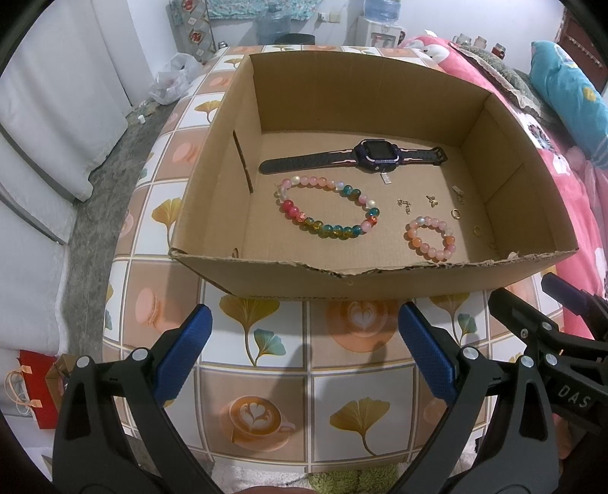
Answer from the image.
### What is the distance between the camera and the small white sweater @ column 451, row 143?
I can't answer that: there isn't a small white sweater in the photo.

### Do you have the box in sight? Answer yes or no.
yes

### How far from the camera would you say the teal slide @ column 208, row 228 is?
This photo doesn't show any teal slide.

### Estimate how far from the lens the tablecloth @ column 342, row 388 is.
About 167 mm from the camera.

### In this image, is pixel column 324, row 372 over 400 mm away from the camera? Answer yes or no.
no

